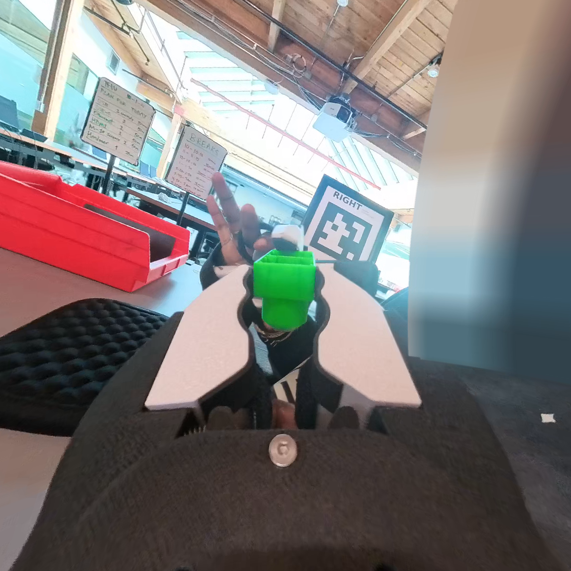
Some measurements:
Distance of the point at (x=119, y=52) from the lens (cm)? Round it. 477 centimetres
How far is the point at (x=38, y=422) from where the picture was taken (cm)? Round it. 15 centimetres
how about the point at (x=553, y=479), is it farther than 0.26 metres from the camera Nope
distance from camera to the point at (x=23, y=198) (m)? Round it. 0.32 metres
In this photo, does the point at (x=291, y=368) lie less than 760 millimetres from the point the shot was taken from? Yep
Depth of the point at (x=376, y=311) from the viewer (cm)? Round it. 9 centimetres
